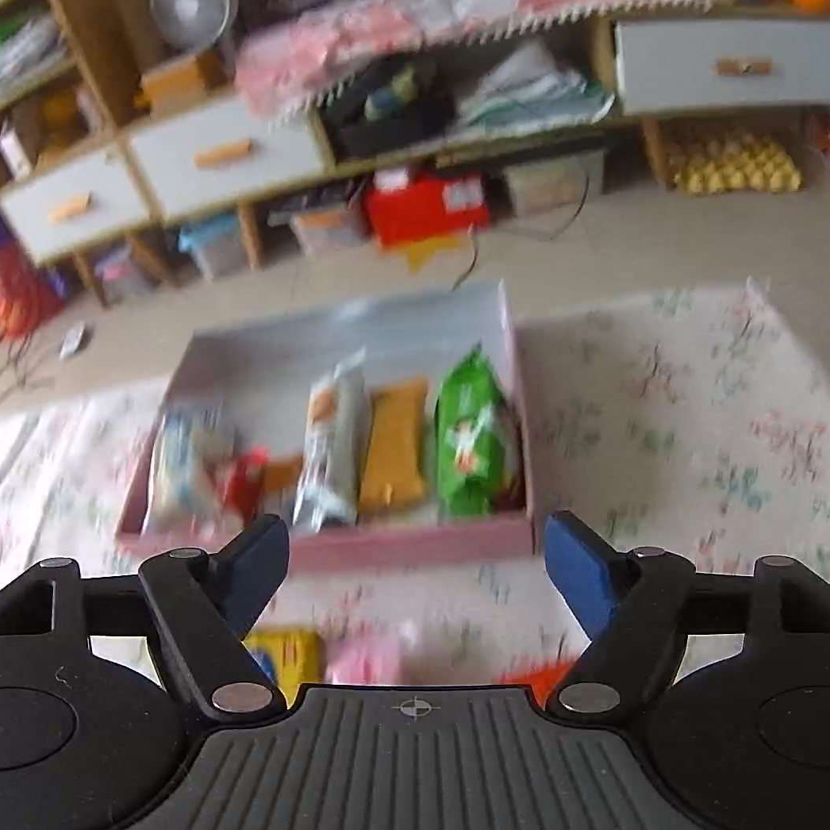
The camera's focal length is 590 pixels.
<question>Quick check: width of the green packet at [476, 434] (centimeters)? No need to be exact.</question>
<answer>4</answer>
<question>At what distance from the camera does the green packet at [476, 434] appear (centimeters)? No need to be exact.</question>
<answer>30</answer>
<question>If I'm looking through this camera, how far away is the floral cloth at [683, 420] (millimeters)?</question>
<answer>333</answer>
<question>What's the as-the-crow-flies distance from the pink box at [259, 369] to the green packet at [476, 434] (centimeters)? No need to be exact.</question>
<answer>22</answer>
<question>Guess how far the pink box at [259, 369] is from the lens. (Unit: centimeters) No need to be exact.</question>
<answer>45</answer>
